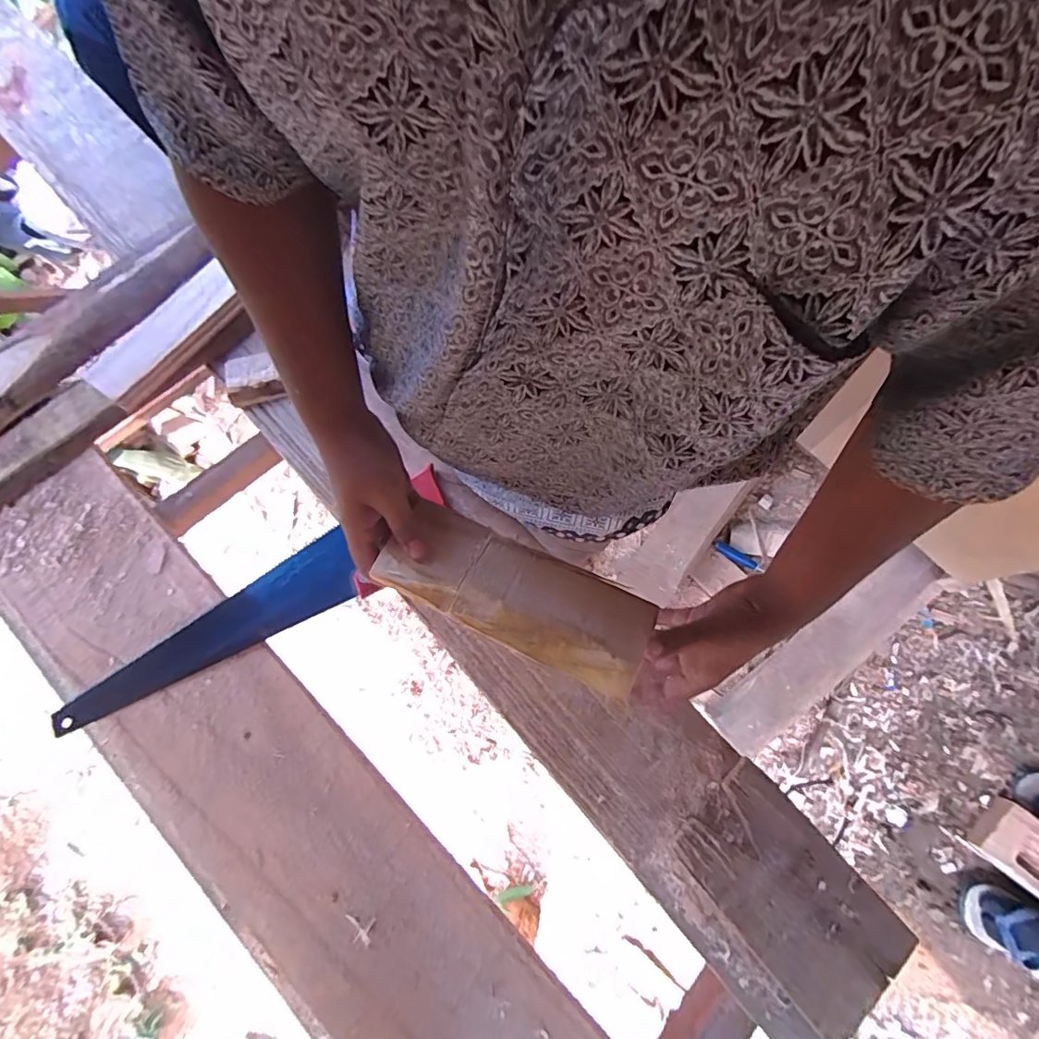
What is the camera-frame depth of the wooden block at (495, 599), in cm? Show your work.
Edges: (390, 541), (642, 664)
Real size across the view ≈ 24.0 cm
Apparent size = √((642 − 390)² + (664 − 541)²) = 280 px
Focal length ≈ 530 px
Distance = focal length × real size / apparent size = 530 × 24.0 / 280 = 45.4 cm
